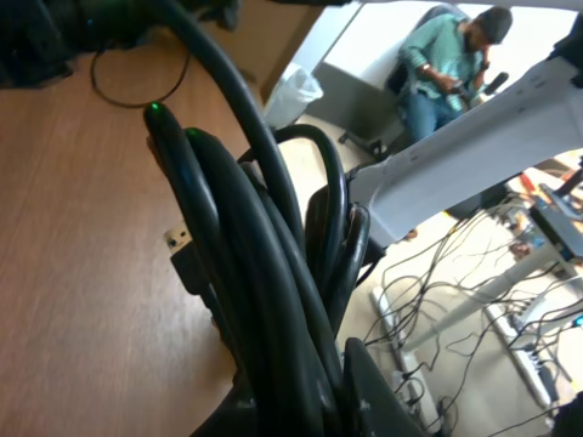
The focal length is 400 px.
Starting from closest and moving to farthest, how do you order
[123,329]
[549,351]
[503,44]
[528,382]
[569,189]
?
1. [123,329]
2. [569,189]
3. [528,382]
4. [549,351]
5. [503,44]

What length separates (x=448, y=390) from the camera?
1580 millimetres

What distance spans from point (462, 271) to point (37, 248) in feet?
7.094

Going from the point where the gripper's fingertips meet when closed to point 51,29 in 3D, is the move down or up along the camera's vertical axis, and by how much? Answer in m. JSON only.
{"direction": "up", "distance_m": 0.128}

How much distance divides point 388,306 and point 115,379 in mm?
1561

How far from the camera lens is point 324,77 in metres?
2.537

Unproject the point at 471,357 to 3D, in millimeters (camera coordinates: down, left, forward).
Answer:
(658, -853, 1795)

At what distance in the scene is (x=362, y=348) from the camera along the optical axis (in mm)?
83

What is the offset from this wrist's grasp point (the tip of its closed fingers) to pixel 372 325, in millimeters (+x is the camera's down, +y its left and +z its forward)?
(438, -350, 1615)

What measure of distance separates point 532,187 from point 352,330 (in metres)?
0.886

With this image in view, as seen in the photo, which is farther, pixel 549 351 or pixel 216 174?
pixel 549 351

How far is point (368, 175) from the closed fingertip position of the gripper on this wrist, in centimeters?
28.4

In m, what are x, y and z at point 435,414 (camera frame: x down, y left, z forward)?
(0.751, -0.551, 1.462)

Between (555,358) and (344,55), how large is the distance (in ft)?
6.983

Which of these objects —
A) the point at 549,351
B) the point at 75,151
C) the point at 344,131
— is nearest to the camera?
the point at 75,151

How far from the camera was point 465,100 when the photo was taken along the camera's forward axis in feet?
7.681

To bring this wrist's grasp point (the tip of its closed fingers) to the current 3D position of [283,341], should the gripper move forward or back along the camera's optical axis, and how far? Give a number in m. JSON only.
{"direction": "back", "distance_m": 0.033}

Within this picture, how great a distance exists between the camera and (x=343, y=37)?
2.375m

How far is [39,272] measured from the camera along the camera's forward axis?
0.356 metres

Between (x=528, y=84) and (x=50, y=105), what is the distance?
51.2cm

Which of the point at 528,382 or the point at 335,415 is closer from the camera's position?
the point at 335,415

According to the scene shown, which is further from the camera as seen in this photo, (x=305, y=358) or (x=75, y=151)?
(x=75, y=151)

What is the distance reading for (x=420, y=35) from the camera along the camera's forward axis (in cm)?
224.5

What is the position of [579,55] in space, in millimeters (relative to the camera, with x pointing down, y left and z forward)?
(-115, -203, 260)

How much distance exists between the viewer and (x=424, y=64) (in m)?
2.222

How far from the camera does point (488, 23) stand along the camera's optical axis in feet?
6.714

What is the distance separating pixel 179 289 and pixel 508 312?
2.139m
